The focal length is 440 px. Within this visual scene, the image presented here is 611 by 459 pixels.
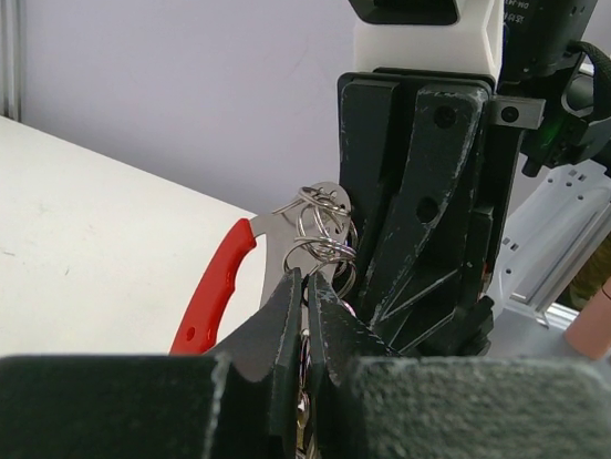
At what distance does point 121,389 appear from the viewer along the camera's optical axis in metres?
0.033

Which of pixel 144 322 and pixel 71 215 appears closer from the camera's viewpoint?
pixel 144 322

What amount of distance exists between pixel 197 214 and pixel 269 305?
0.592 meters

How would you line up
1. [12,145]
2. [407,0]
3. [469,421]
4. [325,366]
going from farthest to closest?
[12,145] > [407,0] > [325,366] > [469,421]

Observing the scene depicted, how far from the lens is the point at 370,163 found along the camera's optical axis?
17.3cm

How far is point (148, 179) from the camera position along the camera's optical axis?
0.719 m

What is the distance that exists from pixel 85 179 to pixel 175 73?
223mm

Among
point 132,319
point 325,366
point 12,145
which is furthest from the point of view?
point 12,145

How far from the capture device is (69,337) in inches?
16.75

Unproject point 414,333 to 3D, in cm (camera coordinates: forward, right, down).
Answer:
(18.7, 4.7, 4.5)

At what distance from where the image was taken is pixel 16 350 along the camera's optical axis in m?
0.396

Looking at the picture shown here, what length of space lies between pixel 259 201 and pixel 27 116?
1.508 ft

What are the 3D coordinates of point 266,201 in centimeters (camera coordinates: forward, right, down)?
(77.8, -7.0, -5.0)

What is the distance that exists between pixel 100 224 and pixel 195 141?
24.1 cm

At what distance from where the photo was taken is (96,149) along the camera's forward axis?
0.797 metres

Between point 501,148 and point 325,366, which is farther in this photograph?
point 501,148

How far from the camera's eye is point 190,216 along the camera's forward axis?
66.9 centimetres

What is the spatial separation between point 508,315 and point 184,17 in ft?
2.347

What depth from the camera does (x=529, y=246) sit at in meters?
0.446

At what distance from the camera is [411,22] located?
0.520ft

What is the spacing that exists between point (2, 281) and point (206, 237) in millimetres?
254

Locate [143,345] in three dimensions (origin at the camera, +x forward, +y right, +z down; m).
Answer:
(0.447, -0.167, 0.119)

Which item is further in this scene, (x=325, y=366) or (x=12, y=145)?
(x=12, y=145)
